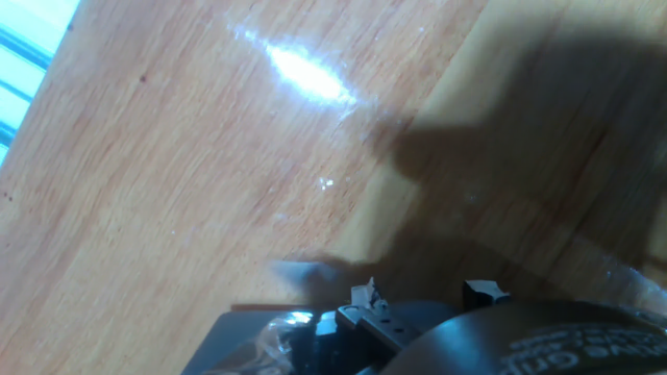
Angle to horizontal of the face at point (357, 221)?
Approx. 0°
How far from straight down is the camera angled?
Approx. 10°
